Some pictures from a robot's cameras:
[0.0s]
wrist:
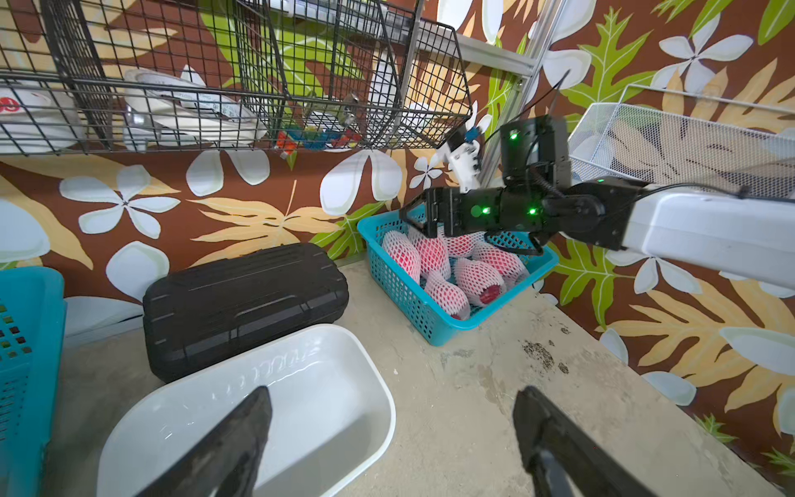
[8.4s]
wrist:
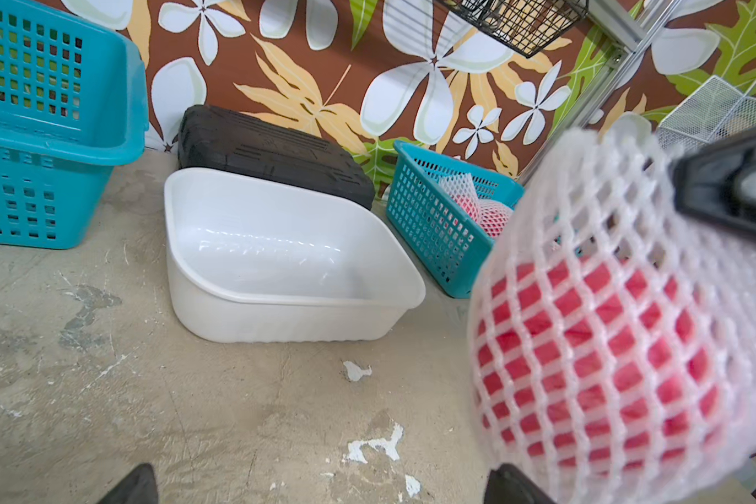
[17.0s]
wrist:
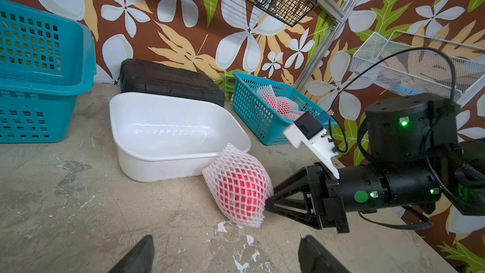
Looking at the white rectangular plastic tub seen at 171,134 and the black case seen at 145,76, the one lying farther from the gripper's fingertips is the black case.
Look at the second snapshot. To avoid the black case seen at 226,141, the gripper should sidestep right.
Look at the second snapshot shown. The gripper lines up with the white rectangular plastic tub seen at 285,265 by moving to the left.
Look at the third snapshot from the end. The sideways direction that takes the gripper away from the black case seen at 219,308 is right.
